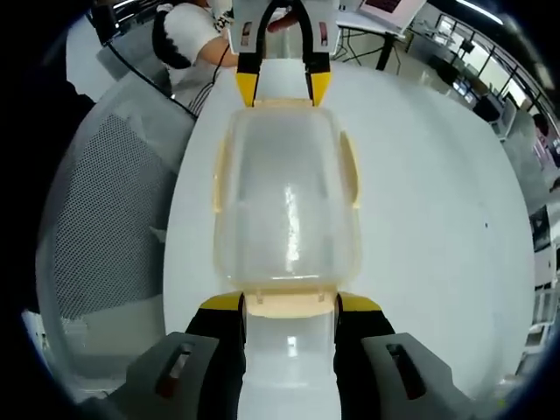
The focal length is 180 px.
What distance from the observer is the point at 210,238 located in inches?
8.47

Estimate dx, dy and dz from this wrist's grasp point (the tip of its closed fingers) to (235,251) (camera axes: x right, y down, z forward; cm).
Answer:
(-5.9, -1.8, 4.1)

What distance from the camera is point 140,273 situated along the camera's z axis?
18.8 centimetres

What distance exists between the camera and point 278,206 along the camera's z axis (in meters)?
0.184

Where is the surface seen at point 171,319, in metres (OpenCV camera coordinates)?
(-0.148, 0.139, 0.176)

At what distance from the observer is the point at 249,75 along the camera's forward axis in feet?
0.452

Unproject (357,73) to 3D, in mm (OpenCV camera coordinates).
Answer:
(194, -383, 375)

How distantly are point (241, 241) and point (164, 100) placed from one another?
28.5cm

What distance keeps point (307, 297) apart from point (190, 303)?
0.529 feet

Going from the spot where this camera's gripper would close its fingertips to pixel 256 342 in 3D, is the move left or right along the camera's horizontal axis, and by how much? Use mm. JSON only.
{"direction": "left", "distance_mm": 45}

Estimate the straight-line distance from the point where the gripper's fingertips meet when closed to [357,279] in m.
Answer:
0.106

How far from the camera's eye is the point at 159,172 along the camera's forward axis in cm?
24.0

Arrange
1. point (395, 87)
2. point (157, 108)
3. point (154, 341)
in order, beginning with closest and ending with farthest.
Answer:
point (154, 341)
point (157, 108)
point (395, 87)

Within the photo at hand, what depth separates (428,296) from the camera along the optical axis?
18.7cm

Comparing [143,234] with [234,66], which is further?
[234,66]

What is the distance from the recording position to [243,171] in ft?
0.654

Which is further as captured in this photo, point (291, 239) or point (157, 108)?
point (157, 108)

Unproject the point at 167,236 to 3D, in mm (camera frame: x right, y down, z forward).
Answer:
(-163, 33, 214)

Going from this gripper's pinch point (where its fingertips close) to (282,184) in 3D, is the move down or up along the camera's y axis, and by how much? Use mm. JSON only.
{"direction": "up", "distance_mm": 85}

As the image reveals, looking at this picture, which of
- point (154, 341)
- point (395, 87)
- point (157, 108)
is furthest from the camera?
point (395, 87)

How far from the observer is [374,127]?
0.951ft

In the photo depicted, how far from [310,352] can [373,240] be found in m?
0.159

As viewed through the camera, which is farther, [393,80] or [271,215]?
[393,80]

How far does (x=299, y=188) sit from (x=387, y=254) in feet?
0.465

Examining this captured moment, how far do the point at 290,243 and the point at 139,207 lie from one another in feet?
0.726

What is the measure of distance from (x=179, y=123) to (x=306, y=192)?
0.265m

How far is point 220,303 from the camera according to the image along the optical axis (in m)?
0.087
